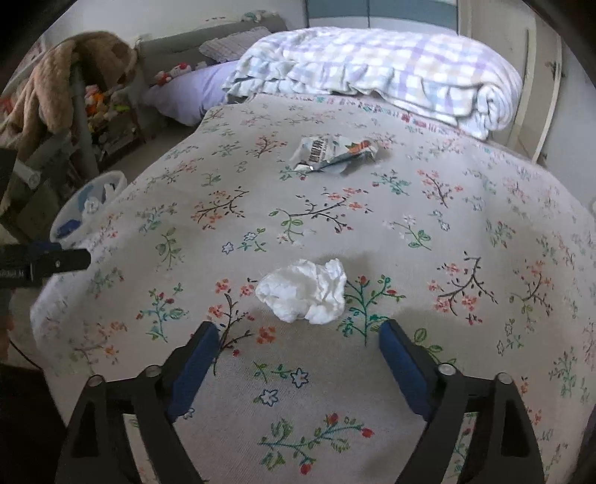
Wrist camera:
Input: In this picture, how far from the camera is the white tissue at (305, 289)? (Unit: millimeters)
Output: The camera is 114 millimeters from the white tissue at (305, 289).
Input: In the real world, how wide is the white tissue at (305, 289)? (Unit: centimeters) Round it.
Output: Approximately 4 centimeters.
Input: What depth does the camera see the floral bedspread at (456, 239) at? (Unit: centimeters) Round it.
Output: Maybe 15 centimeters.
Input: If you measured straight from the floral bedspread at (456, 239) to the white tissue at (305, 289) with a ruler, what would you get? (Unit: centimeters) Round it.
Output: Straight line: 13 centimeters.
